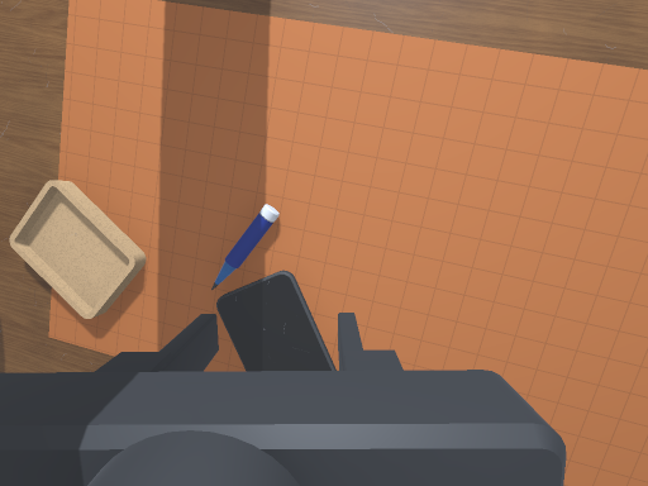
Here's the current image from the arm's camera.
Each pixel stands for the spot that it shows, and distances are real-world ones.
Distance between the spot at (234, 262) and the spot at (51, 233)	18 centimeters
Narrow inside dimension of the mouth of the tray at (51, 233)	7 centimeters
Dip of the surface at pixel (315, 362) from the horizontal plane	0°
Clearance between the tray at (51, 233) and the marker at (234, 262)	7 centimeters
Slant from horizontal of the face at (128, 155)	0°
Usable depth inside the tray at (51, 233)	1 centimeter
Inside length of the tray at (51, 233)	10 centimeters
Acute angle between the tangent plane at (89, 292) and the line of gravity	90°
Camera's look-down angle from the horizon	78°
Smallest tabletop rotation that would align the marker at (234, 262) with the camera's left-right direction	51°
